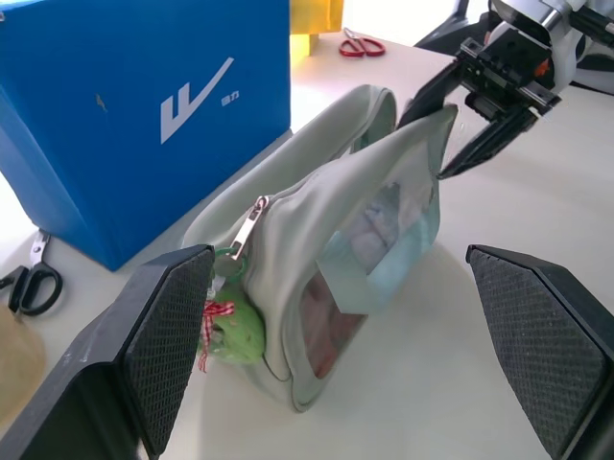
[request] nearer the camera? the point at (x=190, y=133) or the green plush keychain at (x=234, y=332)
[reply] the green plush keychain at (x=234, y=332)
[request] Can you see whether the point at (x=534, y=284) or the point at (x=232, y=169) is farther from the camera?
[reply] the point at (x=232, y=169)
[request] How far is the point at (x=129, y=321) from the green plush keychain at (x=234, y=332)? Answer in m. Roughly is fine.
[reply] 0.16 meters
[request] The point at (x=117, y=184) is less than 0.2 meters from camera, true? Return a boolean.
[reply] false
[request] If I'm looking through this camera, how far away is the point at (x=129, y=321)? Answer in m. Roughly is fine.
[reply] 0.06 meters
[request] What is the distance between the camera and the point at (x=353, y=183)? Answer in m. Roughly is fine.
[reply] 0.22 meters
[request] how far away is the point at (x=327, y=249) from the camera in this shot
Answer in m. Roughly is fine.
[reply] 0.21 meters
